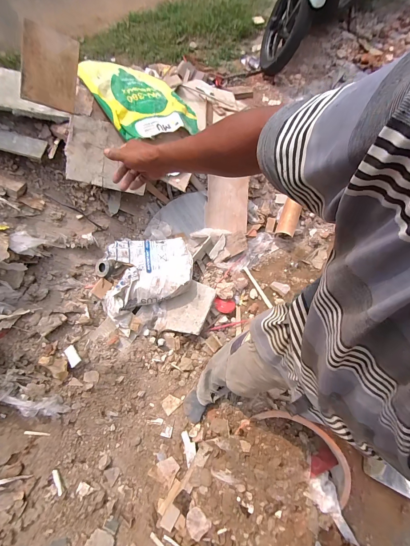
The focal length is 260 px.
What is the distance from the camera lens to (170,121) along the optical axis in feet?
3.471

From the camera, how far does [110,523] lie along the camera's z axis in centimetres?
96.1

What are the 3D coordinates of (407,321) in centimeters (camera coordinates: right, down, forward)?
(15.8, 3.8, 20.6)

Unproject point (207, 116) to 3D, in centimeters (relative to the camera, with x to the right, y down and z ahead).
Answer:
(1.2, -75.9, 127.8)

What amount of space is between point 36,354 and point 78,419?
0.303 metres

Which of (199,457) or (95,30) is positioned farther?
(95,30)

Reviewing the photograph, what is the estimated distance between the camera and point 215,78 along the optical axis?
1.669m

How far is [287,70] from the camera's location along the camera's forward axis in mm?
1628

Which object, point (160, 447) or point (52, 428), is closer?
point (52, 428)

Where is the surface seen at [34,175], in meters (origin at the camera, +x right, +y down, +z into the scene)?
(-0.659, -0.379, 1.016)

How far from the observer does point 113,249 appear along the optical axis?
109.8 centimetres

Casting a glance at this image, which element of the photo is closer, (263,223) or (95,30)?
(263,223)

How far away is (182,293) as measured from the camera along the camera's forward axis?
3.864 feet

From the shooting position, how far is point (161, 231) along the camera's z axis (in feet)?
4.100

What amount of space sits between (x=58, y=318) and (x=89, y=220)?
0.424 meters

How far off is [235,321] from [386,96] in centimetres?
115.7

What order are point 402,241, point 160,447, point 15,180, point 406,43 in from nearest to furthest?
point 402,241
point 15,180
point 160,447
point 406,43

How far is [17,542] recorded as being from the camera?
2.699 ft

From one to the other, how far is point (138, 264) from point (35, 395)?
0.597 meters

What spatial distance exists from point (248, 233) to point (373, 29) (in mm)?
1737

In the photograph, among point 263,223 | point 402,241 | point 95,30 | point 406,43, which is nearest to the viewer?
point 402,241

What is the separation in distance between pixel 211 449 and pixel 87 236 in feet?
3.305

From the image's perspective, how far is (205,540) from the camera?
37.04 inches
